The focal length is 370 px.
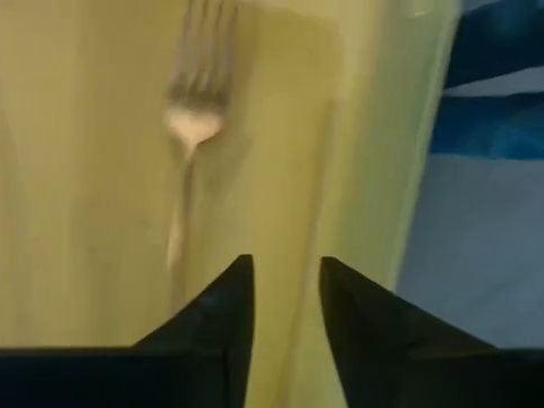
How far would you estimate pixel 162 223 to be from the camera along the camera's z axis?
0.185 metres

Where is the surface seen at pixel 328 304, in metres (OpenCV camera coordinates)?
(0.014, 0.026, 0.095)

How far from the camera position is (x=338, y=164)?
20.0 cm

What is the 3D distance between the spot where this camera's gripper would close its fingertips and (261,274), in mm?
98

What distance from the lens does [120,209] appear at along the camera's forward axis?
0.586 feet

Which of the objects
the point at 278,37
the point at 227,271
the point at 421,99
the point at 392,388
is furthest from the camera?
the point at 421,99

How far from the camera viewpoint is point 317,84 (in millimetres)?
188

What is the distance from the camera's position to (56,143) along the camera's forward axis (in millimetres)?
164

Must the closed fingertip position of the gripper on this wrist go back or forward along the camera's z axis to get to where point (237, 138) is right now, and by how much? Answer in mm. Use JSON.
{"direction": "forward", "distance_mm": 74}

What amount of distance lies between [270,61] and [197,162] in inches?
2.39

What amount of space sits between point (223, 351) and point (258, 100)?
0.146 metres

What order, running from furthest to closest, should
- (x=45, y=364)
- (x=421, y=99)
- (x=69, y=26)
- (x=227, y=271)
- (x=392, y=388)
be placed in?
(x=421, y=99) → (x=69, y=26) → (x=227, y=271) → (x=392, y=388) → (x=45, y=364)

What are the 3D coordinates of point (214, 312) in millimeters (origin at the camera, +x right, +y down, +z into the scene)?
(-11, 21, 69)

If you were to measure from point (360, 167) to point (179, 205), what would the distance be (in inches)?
3.93

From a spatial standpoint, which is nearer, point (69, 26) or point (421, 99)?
point (69, 26)

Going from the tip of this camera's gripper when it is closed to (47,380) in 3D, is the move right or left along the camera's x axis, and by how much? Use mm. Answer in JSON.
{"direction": "left", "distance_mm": 27}

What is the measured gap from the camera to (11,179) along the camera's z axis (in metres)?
0.163

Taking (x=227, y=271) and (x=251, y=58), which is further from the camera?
(x=251, y=58)

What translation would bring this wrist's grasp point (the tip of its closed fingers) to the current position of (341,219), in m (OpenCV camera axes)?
(0.034, -0.012, 0.099)

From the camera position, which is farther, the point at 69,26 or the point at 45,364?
the point at 69,26

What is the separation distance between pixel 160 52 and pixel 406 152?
0.456 feet

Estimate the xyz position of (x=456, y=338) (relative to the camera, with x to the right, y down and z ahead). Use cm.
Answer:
(3.1, 2.3, 6.3)

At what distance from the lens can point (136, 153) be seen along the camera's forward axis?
0.174 meters

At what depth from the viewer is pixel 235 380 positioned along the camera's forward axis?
0.067m

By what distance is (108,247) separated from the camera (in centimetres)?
18.2

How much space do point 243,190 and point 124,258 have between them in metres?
0.071

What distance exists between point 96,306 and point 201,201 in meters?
0.079
